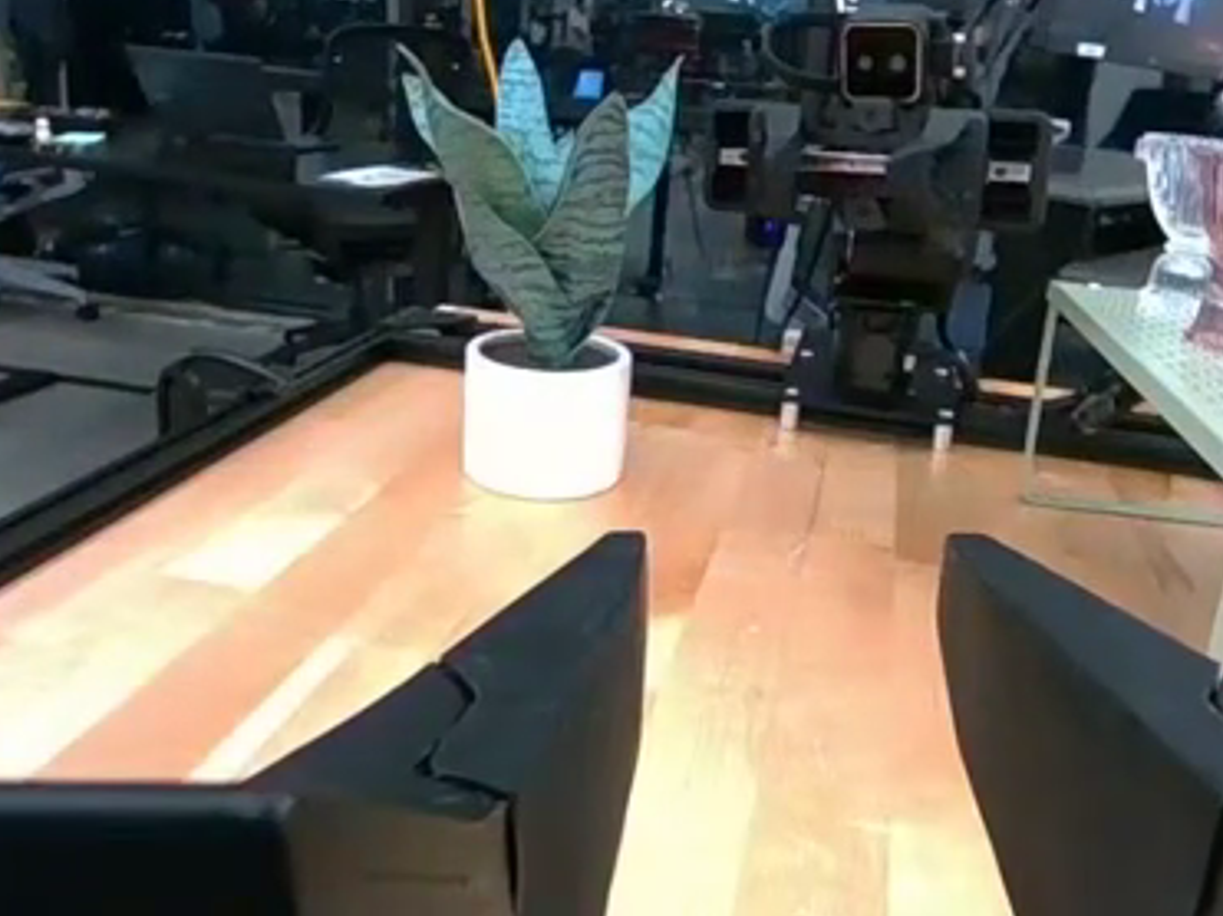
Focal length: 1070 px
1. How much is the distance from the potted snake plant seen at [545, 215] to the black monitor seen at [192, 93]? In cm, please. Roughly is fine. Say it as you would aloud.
two hundred three centimetres
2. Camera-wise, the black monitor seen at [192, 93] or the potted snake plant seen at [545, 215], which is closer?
the potted snake plant
